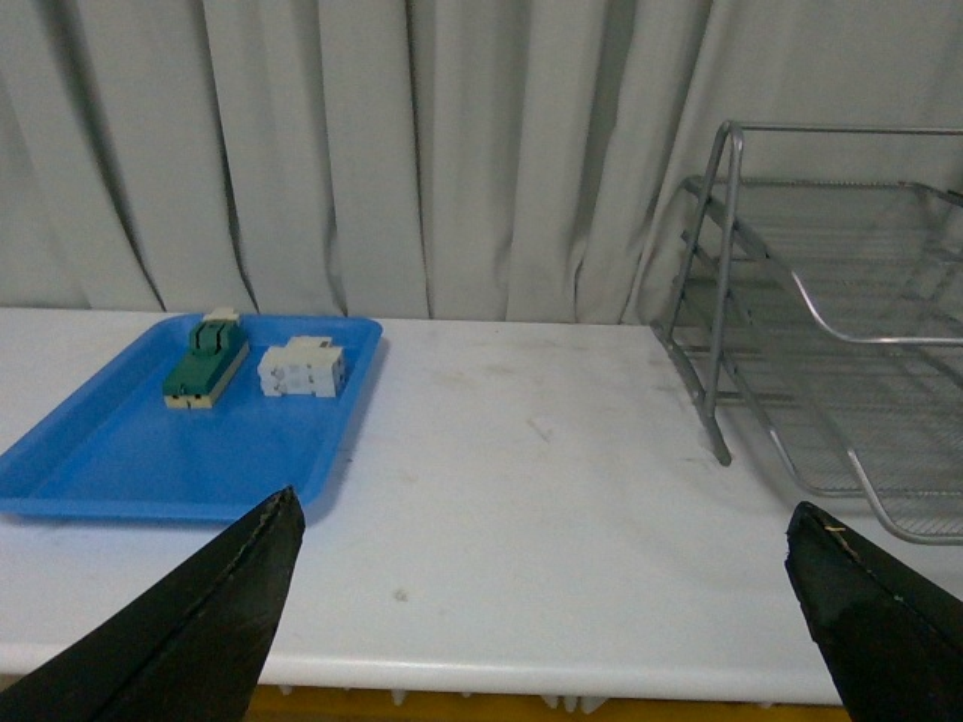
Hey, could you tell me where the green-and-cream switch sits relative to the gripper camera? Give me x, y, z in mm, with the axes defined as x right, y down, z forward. (-282, -4, 605)
